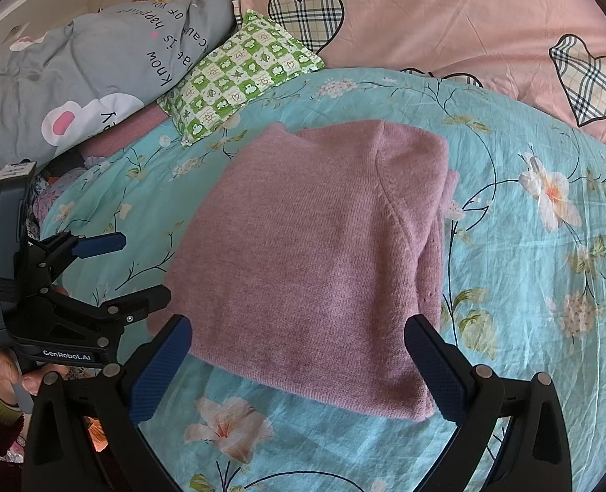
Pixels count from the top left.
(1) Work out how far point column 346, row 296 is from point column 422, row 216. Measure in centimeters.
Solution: 7.8 centimeters.
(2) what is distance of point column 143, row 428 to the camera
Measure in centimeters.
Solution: 15.3 centimeters.
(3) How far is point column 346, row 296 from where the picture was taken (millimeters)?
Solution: 160 millimeters.
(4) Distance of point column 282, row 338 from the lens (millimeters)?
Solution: 155 millimeters.
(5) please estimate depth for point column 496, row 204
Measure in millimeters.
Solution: 219 millimeters.
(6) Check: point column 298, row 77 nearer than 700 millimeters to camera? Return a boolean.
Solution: True
